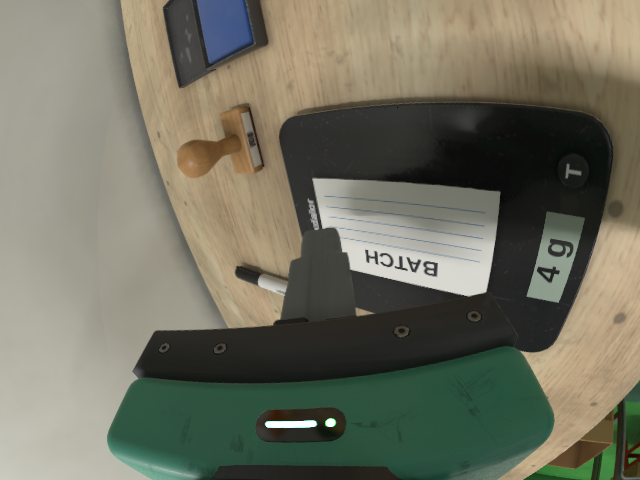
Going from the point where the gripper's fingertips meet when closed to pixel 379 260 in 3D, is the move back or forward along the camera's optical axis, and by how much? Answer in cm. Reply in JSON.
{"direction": "forward", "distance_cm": 3.9}

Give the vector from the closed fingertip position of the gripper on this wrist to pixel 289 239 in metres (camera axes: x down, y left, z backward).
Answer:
(-0.003, 0.033, -0.123)

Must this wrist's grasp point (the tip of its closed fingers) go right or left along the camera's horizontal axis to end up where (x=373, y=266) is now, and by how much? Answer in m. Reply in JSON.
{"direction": "right", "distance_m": 0.039}

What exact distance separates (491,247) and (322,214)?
123 mm

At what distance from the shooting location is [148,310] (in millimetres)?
439

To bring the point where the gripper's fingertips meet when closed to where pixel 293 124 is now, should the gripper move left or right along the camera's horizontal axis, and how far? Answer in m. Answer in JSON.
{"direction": "left", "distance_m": 0.021}

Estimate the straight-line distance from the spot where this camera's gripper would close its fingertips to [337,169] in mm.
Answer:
56

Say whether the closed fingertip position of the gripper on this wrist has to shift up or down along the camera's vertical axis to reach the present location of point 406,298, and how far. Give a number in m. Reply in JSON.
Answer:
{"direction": "down", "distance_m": 0.043}

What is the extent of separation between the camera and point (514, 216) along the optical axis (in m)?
0.131

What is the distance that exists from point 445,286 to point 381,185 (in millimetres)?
82

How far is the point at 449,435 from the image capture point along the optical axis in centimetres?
4.1

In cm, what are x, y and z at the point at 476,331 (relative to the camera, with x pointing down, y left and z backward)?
(2.3, -4.0, -6.2)

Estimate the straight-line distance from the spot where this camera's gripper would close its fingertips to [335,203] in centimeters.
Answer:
4.7

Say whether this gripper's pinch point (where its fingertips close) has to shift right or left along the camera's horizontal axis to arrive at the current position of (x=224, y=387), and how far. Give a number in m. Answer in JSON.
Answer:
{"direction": "left", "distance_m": 0.025}

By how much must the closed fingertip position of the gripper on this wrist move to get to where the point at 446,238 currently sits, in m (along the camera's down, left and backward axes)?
(-0.003, -0.076, 0.002)

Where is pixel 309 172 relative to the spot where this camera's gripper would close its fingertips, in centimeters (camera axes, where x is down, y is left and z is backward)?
(-5.2, 0.9, -3.9)

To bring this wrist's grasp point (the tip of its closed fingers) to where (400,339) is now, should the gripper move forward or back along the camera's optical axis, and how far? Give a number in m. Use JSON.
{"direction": "back", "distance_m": 0.098}

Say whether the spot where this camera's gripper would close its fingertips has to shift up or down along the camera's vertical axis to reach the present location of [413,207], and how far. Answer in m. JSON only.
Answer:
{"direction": "up", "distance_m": 0.022}

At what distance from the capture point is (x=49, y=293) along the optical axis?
28.6cm

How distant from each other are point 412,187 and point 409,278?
6.9cm
